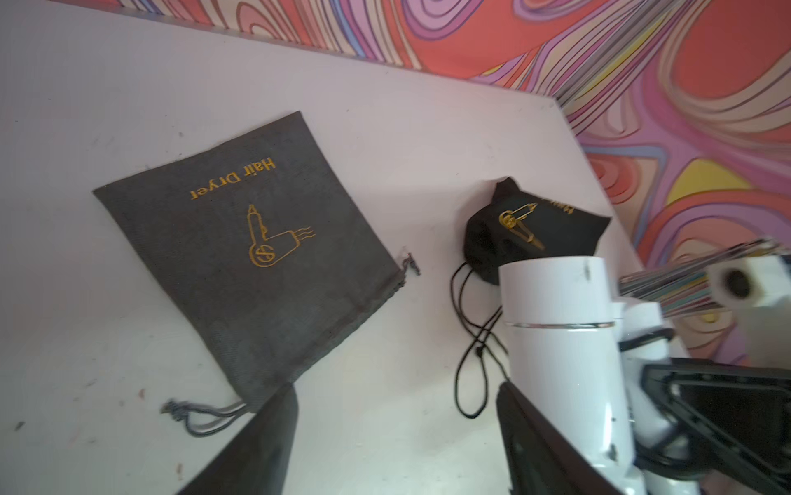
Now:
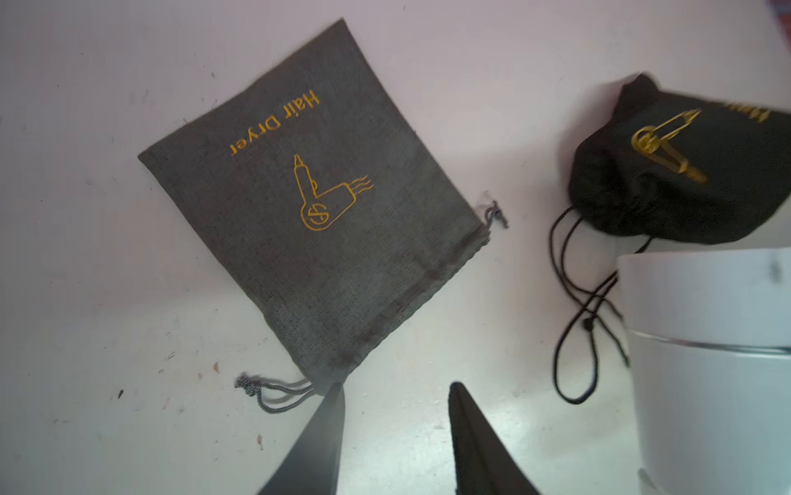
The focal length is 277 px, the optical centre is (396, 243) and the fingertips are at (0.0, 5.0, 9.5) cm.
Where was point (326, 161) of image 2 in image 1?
[276, 212]
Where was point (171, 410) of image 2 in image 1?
[79, 441]
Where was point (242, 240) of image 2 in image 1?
[192, 270]
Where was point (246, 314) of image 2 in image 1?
[182, 341]
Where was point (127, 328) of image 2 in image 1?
[45, 354]
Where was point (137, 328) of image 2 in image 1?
[57, 354]
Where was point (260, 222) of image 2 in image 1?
[211, 256]
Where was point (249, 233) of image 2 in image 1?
[200, 264]
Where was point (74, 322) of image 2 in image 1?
out of view
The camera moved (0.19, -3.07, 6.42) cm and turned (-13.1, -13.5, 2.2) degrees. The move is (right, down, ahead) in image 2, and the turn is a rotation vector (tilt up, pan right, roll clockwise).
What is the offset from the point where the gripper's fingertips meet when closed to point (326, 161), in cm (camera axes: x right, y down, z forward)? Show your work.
In image 1: (276, 212)
Lens distortion: small
Without the rotation = (276, 212) rotated by (13.1, 13.5, -2.2) degrees = (342, 153)
Shift in x = 342 − 326 = 16 px
Pixels from centre = 342 − 396 = -54 px
Depth = (focal length × move right − pixels from centre × move ahead) / shift = (277 × 0.19 − (-54) × 6.42) / 16 = (52.63 − (-346.68)) / 16 = 399.31 / 16 = 25.0 cm
Right of the camera ≈ -6.3 cm
Down from the camera ≈ -6.9 cm
From the fingertips = (right, down, depth) − fingertips = (-6.3, -6.9, 25.0) − (0.0, 5.0, 9.5) = (-6.3, -11.9, 15.5) cm
Between the fingers? no
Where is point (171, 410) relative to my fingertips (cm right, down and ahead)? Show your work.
In image 1: (79, 441)
Lens distortion: small
Without the rotation = (79, 441) rotated by (13.1, 13.5, -2.2) degrees = (227, 340)
Shift in y = 340 − 410 = -70 px
Pixels from centre = 340 − 243 = 97 px
Depth = (focal length × move down − pixels from centre × move ahead) / shift = (277 × (-3.07) − 97 × 6.42) / (-70) = (-850.39 − 622.74) / (-70) = -1473.13 / (-70) = 21.0 cm
Right of the camera ≈ -17.2 cm
Down from the camera ≈ 11.9 cm
From the fingertips = (right, down, depth) − fingertips = (-17.2, 11.9, 21.0) − (0.0, 5.0, 9.5) = (-17.2, 6.9, 11.5) cm
Between the fingers? no
